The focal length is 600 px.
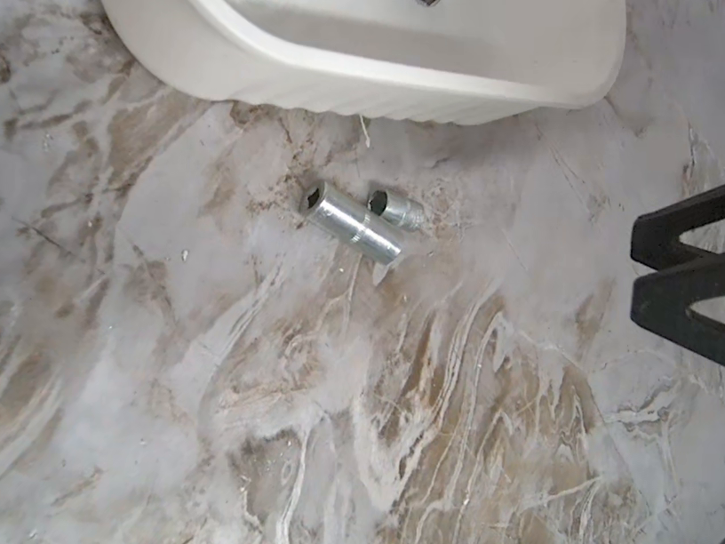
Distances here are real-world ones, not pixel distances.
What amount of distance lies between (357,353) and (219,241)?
0.079 meters

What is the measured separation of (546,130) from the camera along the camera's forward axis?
0.380 meters

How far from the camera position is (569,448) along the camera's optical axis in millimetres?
366

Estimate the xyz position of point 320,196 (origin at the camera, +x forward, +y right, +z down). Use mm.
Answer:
(245, -19, -28)

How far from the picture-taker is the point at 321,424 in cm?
24.8

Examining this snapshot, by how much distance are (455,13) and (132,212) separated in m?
0.205

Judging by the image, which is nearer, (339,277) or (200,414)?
(200,414)

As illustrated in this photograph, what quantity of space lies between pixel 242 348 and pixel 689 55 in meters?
0.448

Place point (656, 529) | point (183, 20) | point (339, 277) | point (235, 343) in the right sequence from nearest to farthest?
point (183, 20)
point (235, 343)
point (339, 277)
point (656, 529)

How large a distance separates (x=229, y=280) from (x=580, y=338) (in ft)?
0.794

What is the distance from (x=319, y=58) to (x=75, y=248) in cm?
9.6

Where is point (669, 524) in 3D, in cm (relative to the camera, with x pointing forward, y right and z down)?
(43.8, 20.6, 16.5)

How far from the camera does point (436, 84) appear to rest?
21.0 cm

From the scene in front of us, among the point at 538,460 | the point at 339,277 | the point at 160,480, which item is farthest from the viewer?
the point at 538,460

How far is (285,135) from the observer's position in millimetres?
251

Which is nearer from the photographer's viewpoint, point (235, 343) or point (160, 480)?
point (160, 480)

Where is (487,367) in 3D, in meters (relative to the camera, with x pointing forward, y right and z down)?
(0.323, 0.062, 0.048)

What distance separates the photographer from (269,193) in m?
0.243

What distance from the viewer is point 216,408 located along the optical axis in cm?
21.6

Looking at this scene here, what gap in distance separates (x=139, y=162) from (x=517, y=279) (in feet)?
0.718

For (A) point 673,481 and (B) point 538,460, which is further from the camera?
(A) point 673,481

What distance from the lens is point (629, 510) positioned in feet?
1.327

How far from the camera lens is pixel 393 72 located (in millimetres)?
198
